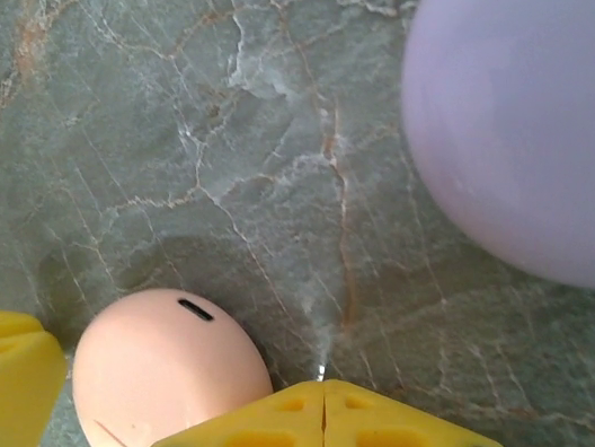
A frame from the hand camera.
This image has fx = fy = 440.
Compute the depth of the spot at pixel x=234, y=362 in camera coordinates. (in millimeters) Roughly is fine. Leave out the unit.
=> 86
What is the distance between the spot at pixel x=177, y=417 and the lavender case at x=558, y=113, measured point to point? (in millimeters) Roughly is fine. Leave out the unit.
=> 80
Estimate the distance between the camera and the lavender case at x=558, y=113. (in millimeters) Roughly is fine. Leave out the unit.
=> 44
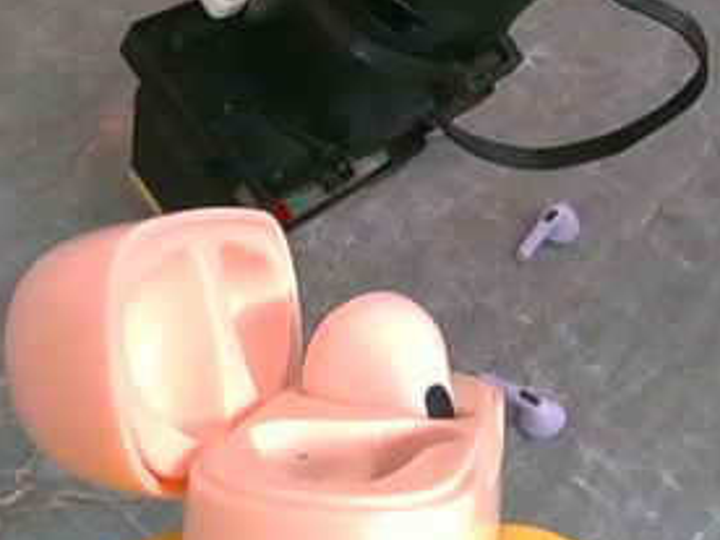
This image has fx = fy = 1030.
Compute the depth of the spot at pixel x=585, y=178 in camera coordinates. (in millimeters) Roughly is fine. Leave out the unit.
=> 444
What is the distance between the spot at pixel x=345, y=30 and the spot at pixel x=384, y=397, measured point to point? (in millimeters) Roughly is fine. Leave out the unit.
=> 165
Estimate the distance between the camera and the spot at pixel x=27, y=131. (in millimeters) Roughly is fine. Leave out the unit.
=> 364
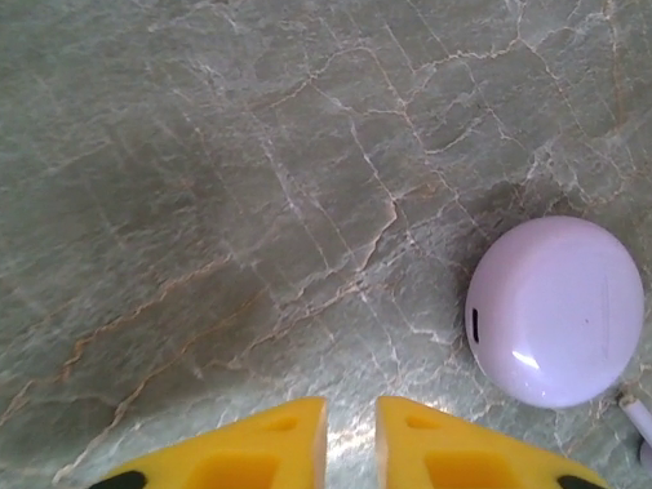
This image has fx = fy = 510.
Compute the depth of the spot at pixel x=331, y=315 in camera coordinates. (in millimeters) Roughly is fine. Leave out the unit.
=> 123
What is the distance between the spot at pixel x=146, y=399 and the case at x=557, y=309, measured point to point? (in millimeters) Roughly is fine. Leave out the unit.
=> 96
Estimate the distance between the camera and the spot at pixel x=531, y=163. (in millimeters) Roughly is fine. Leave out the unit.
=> 137
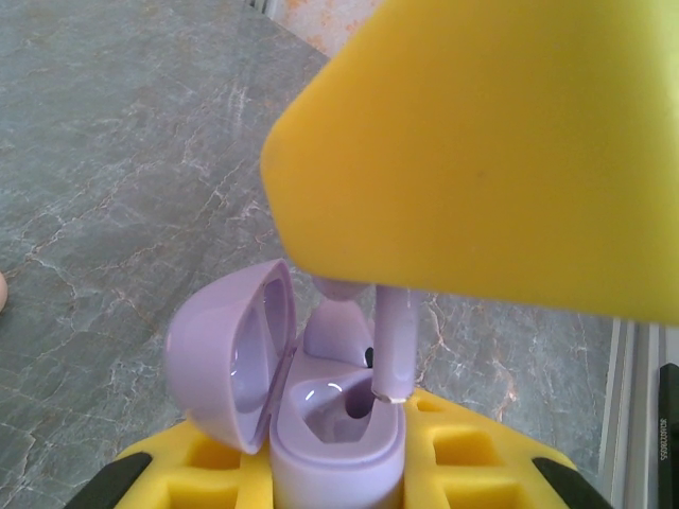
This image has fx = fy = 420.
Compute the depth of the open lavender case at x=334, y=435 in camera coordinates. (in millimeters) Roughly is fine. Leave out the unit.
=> 66
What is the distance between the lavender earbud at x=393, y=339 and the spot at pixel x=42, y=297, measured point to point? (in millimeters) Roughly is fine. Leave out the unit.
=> 255
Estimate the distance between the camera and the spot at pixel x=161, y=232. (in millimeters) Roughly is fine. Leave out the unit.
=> 304
